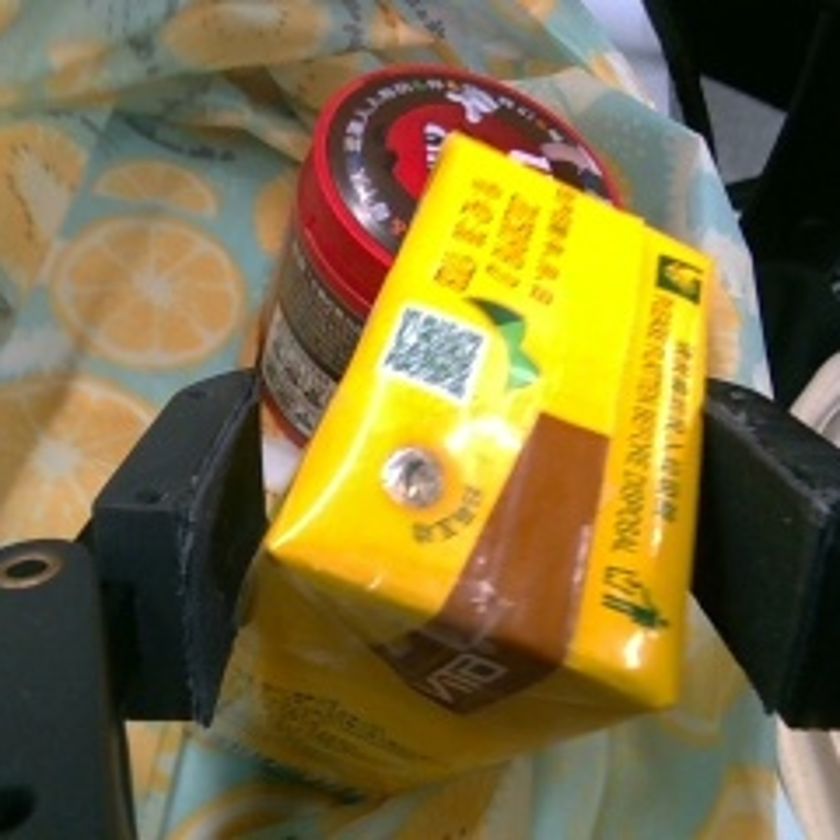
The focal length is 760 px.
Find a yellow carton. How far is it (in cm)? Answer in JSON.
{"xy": [498, 474], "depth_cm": 7.4}
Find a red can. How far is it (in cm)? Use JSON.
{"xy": [362, 194], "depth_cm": 13.5}
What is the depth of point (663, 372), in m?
0.080
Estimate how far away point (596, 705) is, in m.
0.072
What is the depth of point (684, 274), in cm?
9.6
